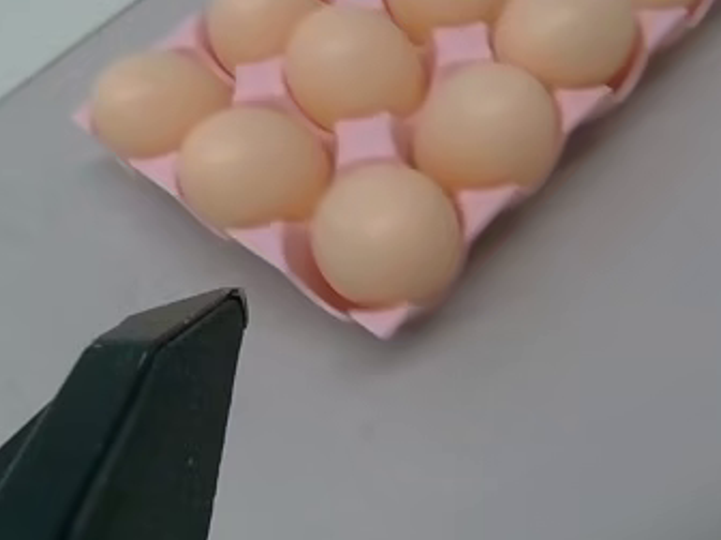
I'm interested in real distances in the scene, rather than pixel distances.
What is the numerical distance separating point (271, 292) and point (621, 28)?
5.06 inches

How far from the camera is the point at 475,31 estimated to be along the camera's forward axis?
255mm

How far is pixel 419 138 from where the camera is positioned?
0.237 metres

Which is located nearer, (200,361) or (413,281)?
(200,361)

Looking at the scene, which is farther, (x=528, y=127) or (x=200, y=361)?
(x=528, y=127)

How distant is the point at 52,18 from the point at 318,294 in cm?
19.8

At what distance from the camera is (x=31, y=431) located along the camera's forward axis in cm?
7.2

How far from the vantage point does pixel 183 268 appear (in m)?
0.264

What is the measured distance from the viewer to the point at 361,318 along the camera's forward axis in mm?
219

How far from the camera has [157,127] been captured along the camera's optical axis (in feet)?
0.821

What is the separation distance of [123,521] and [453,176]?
17.3 cm

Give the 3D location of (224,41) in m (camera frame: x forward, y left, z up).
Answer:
(0.267, 0.042, 0.071)

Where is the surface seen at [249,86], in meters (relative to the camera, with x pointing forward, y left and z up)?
(0.257, 0.032, 0.055)

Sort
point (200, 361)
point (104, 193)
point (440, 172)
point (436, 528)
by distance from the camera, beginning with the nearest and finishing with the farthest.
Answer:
point (200, 361)
point (436, 528)
point (440, 172)
point (104, 193)

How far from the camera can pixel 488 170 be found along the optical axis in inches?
8.87

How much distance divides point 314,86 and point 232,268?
0.198ft

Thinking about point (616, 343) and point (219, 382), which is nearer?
point (219, 382)

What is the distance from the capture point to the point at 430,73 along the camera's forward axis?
0.836ft

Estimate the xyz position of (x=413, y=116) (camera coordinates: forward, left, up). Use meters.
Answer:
(0.251, -0.016, 0.045)

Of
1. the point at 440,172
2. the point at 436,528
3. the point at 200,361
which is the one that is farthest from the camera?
the point at 440,172

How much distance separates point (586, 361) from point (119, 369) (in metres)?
0.167

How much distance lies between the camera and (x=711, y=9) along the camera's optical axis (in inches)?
11.67
